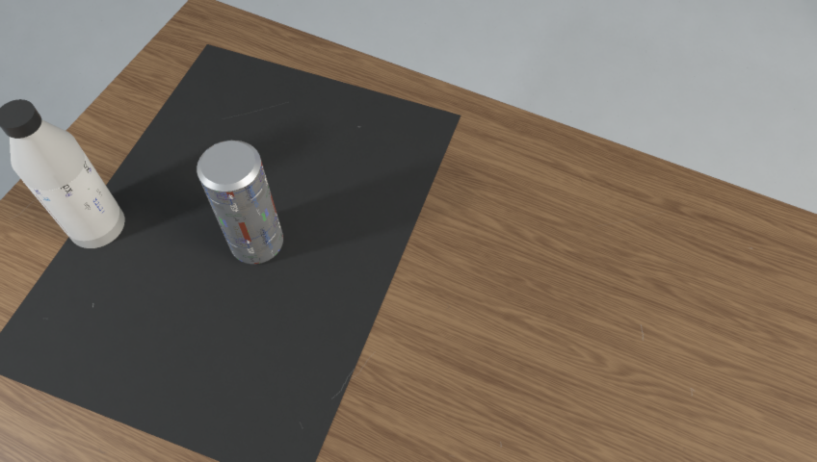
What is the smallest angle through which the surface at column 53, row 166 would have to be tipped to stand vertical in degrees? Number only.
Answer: 23
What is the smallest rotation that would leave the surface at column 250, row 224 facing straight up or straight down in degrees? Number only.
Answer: 90
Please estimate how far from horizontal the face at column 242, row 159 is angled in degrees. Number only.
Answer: 0
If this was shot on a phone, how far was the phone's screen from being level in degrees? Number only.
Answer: 31
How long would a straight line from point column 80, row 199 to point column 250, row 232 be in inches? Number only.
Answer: 6.1
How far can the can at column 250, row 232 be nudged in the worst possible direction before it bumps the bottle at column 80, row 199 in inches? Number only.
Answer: 4.4
